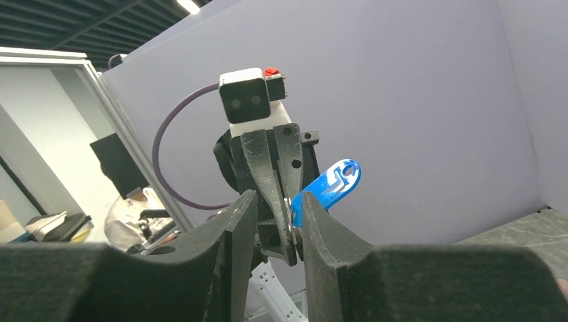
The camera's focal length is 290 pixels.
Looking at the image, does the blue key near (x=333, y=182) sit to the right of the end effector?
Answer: Yes
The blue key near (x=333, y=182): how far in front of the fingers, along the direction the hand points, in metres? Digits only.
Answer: 0.010
